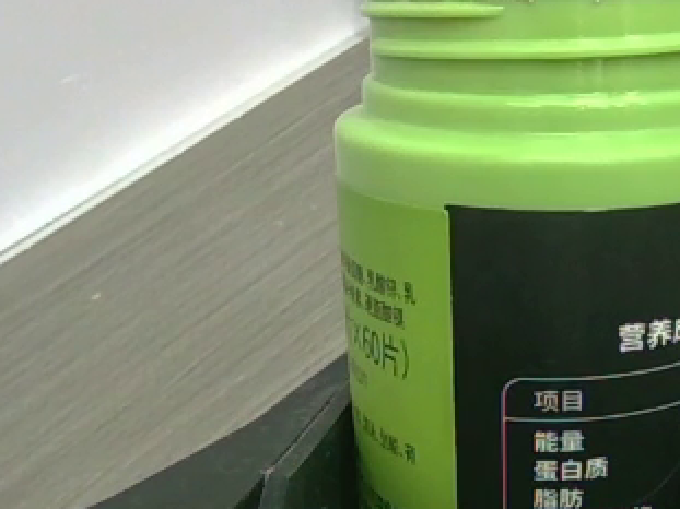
So is the spot at (355, 433) further from the camera than 200 mm, would you say? Write 1 for yes and 0 for no.
0
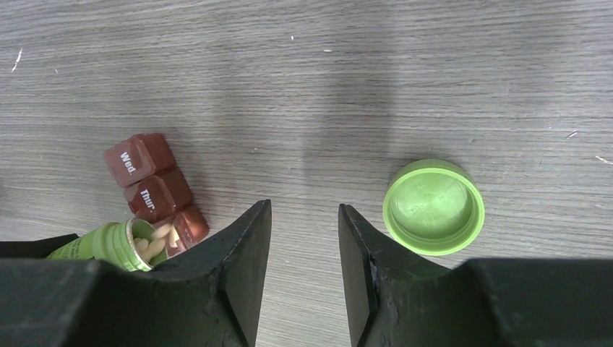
So is the spot at (476, 152) further from the camera than 100 mm, would you say? Write 1 for yes and 0 for no.
1
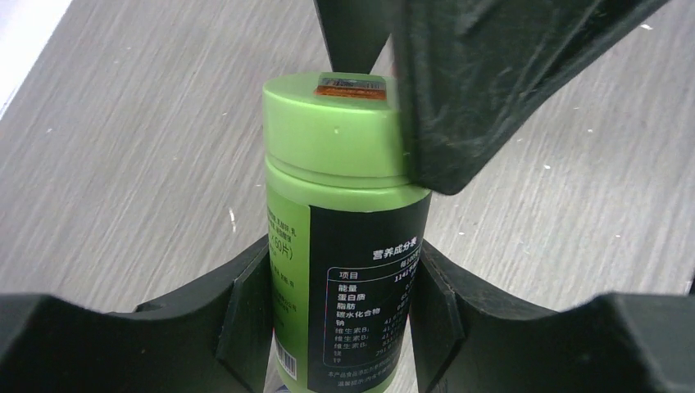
So is the spot at (622, 48) further from the camera than 200 mm, would you say? Write 1 for yes and 0 for no.
1
